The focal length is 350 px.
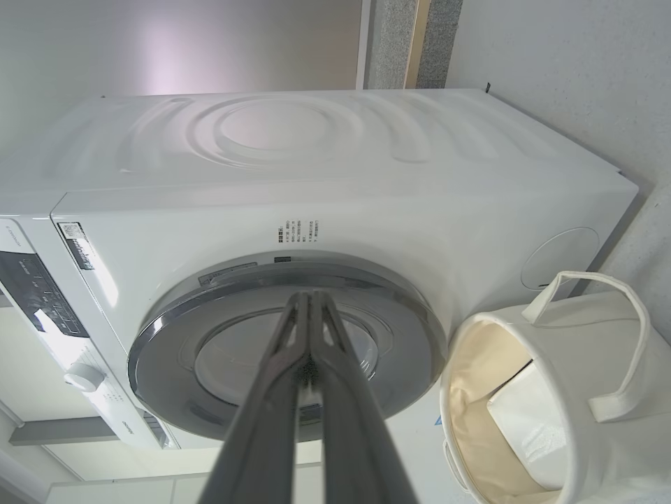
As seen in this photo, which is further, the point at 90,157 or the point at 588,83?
the point at 588,83

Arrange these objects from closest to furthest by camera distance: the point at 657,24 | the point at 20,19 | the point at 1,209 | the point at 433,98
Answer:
the point at 1,209 → the point at 657,24 → the point at 433,98 → the point at 20,19

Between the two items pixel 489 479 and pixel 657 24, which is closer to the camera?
pixel 657 24

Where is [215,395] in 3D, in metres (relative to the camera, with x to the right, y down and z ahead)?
(-0.213, 0.255, 0.595)

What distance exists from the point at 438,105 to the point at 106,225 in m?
0.607

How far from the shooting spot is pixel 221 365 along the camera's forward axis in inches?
22.50

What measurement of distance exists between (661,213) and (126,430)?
3.202ft

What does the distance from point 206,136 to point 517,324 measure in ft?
1.621

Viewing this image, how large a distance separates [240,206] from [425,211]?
0.214 meters

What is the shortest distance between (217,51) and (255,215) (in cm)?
93.5

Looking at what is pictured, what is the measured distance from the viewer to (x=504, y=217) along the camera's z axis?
0.437 meters

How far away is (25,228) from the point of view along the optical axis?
35.3 cm

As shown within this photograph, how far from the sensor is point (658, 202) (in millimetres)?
448

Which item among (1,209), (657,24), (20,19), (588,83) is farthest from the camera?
(20,19)

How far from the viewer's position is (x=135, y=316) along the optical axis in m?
0.453

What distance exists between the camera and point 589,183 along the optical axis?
445 millimetres

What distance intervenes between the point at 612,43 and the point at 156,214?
2.119 ft

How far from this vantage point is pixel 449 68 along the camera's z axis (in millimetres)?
908

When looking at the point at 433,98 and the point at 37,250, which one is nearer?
the point at 37,250

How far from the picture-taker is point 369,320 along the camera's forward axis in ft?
1.635

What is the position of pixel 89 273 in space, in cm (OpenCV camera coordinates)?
(-30.4, 2.6, 39.9)

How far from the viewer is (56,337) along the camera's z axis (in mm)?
492

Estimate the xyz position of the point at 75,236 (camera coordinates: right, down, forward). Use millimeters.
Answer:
(-294, -18, 364)
